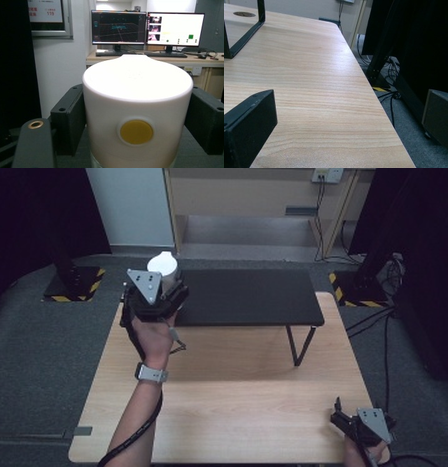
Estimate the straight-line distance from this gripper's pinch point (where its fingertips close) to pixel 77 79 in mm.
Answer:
1305

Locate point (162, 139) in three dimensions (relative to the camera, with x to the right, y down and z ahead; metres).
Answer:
(0.024, 0.026, 0.071)

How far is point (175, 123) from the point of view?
71 millimetres

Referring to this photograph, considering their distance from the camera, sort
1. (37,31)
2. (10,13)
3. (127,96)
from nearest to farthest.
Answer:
(127,96), (10,13), (37,31)

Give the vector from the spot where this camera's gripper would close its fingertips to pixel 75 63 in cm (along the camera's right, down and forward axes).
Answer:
(-33.3, -18.2, 122.6)

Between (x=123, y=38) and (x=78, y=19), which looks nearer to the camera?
(x=78, y=19)

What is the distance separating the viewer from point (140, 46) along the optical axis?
1.72 m

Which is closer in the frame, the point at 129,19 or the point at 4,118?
the point at 4,118

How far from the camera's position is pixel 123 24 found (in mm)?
1563

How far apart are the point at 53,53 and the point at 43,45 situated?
0.10m

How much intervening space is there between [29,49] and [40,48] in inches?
4.21

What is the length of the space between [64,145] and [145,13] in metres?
1.68

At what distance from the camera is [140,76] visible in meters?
0.08

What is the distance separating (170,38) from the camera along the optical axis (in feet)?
5.20

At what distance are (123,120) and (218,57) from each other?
1772mm

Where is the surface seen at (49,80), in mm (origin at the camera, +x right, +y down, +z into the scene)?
(-559, -28, 1377)

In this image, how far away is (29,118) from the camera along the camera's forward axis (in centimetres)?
139.5

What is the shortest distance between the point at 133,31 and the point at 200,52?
30.59 inches

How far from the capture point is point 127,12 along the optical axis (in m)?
1.52

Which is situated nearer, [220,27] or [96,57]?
[96,57]

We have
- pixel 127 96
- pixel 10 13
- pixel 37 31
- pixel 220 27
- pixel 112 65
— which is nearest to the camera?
pixel 127 96

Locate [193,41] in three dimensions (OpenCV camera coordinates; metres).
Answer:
(0.861, -0.447, 1.569)

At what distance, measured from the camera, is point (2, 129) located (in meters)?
1.22

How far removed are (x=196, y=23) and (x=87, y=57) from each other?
3.772 feet

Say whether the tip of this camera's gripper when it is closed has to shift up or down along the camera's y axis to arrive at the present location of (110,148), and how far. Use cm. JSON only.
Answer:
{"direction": "down", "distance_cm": 2.4}

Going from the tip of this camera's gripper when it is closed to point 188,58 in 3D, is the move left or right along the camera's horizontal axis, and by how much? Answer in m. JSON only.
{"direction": "right", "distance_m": 0.693}

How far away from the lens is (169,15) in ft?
4.94
